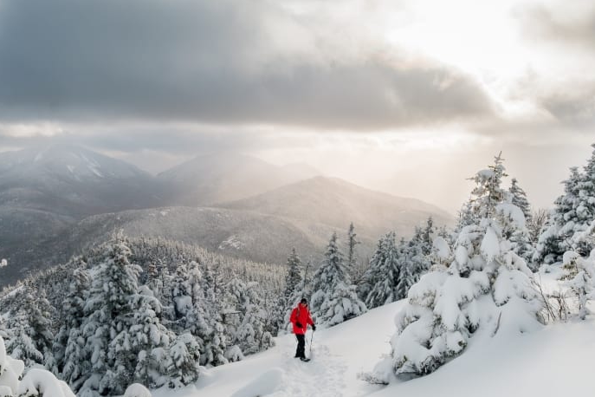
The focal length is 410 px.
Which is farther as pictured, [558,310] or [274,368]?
[274,368]

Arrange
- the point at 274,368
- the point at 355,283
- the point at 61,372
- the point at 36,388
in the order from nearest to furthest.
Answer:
the point at 36,388 < the point at 274,368 < the point at 61,372 < the point at 355,283

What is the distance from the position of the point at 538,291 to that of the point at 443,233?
109ft

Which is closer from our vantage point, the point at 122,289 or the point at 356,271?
the point at 122,289

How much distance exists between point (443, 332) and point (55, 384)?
27.9 ft

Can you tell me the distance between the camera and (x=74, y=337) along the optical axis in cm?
2434

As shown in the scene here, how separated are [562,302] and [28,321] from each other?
1199 inches

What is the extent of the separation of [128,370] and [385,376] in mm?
17854

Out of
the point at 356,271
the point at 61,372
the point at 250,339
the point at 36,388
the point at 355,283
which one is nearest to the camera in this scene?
the point at 36,388

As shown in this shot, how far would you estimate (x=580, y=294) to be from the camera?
29.5 ft

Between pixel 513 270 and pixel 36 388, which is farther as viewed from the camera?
pixel 513 270

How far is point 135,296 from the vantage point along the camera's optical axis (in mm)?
22497

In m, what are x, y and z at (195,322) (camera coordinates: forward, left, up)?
(27.64, 7.19, -8.71)

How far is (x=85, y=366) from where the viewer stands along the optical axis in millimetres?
24177

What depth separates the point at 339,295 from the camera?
117ft

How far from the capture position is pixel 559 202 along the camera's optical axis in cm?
3249

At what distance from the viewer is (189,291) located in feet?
98.1

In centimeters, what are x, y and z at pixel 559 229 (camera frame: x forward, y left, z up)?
(3147, -1948, -241)

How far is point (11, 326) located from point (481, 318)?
26421mm

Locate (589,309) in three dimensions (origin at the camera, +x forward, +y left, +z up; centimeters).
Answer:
(890, -619, -240)

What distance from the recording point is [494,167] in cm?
1143

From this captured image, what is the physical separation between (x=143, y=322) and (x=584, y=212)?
1200 inches

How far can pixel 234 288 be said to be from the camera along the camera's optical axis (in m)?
43.9
